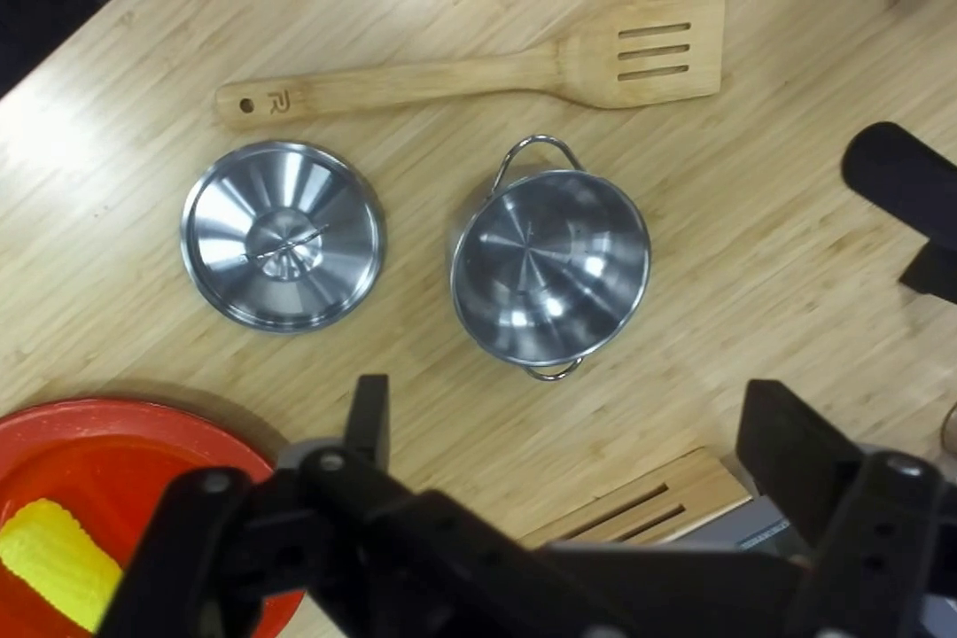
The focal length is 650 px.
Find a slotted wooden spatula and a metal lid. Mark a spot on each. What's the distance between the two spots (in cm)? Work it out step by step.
Slotted wooden spatula: at (431, 81), depth ≈ 36.4 cm
Metal lid: at (227, 234), depth ≈ 38.3 cm
Offset across the image ≈ 14.6 cm
Depth offset = 38.3 - 36.4 = 1.9 cm
Distance = √(offset across the image² + depth offset²) = √(14.6² + 1.9²) = 14.7 cm
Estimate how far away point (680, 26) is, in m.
0.378
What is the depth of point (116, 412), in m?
0.404
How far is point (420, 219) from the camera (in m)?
0.406
